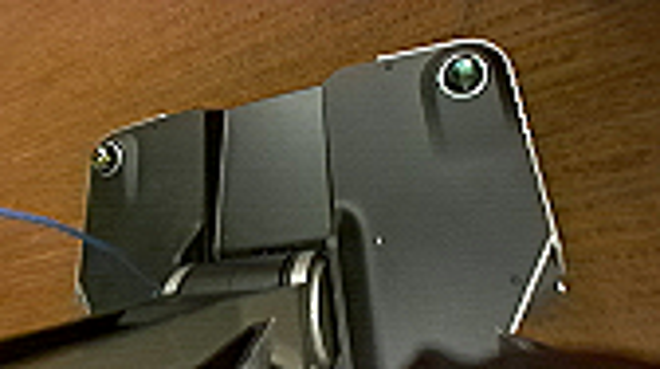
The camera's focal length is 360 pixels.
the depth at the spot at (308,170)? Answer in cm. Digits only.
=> 48.7
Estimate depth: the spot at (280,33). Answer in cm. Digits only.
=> 78.4
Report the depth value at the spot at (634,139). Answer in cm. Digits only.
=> 55.6
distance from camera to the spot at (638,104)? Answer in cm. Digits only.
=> 56.0
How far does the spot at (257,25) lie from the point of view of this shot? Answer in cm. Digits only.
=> 80.4
